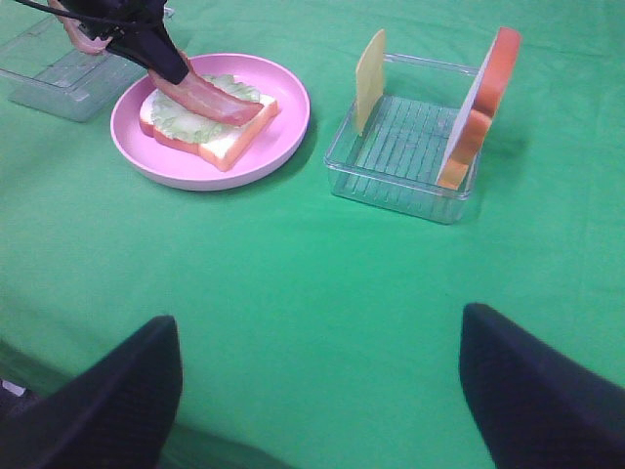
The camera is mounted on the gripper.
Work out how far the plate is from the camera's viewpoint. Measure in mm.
I'd say 530 mm.
